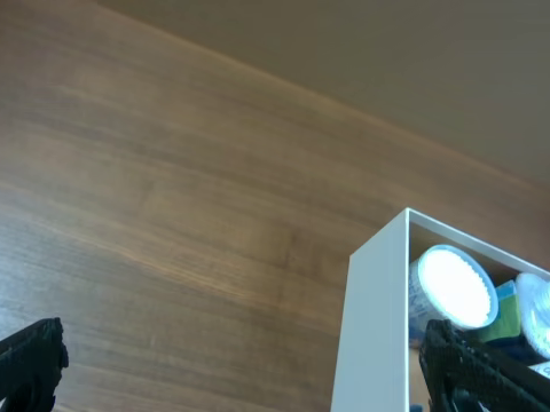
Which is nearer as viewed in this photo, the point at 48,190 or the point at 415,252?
the point at 48,190

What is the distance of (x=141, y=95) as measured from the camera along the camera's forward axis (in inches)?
18.20

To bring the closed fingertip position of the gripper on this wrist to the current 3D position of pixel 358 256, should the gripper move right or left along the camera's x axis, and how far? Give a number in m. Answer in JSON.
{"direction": "right", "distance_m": 0.099}

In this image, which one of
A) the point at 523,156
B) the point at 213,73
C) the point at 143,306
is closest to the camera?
the point at 143,306

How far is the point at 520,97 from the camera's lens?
563 mm

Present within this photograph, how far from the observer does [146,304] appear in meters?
0.320

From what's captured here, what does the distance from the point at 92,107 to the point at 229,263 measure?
248 millimetres

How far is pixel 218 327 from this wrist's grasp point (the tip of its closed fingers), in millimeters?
254

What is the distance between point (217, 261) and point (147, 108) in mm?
221

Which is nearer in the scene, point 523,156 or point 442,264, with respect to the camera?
point 442,264

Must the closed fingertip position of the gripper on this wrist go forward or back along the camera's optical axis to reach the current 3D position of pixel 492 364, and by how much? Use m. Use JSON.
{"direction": "back", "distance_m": 0.022}

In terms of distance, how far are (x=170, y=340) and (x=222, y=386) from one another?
0.192 ft

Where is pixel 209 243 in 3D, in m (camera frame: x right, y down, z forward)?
(-0.068, 0.038, 0.378)

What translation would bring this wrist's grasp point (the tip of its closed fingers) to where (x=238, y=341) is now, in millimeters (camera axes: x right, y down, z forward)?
(-25, 88, 238)

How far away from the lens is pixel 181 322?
0.323 m

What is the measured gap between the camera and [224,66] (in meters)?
0.557

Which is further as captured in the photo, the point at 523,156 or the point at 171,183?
the point at 523,156

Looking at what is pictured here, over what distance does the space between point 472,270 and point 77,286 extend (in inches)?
14.25

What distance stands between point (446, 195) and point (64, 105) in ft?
1.747

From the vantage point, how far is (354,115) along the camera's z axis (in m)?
0.608

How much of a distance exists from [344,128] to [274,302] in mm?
317

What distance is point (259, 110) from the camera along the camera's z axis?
0.529m

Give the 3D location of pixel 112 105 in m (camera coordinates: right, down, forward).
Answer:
(-0.196, -0.121, 0.435)

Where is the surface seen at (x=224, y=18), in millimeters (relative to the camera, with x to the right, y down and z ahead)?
(-74, -269, 528)

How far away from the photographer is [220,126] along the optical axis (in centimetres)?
48.1

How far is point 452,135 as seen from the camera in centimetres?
62.9

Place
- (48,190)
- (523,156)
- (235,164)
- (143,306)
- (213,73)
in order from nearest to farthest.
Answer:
(143,306) < (48,190) < (235,164) < (213,73) < (523,156)
